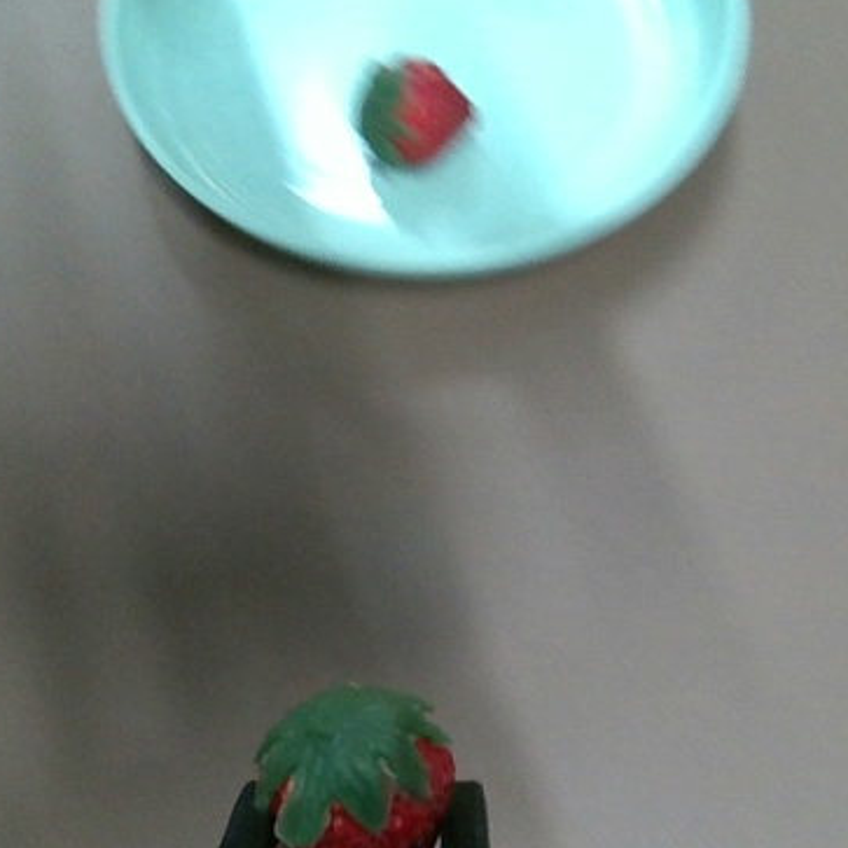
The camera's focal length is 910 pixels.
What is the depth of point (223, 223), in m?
0.281
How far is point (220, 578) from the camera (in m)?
0.246
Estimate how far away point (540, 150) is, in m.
0.282
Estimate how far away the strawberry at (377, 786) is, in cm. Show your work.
Physical size ≈ 3.2 cm
Edges: (258, 786), (452, 786)
Size in the image = 452 - 258 = 194 px
Depth = focal length · physical size / size in the image = 910 · 3.2 / 194 = 15.0 cm
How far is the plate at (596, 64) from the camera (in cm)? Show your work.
Physical size ≈ 17.7 cm
Edges: (124, 115), (730, 115)
Size in the image = 730 - 124 = 606 px
Depth = focal length · physical size / size in the image = 910 · 17.7 / 606 = 26.6 cm
